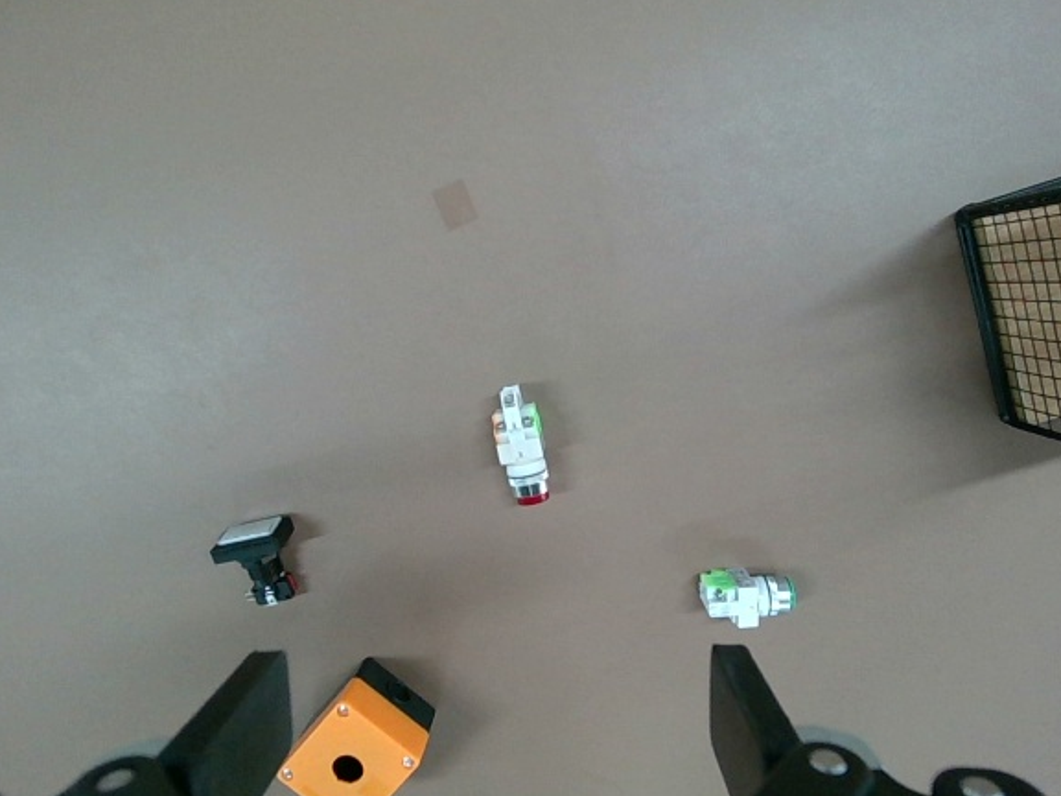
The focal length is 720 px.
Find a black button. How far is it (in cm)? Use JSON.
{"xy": [258, 557], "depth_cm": 50.6}
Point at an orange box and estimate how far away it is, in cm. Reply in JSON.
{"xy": [356, 752], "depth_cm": 49.2}
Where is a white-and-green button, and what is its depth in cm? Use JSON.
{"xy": [746, 596], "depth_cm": 49.9}
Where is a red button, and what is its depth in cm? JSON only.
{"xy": [522, 446], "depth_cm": 48.4}
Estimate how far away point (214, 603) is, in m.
0.546
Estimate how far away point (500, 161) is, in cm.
49.2
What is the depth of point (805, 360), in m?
0.508
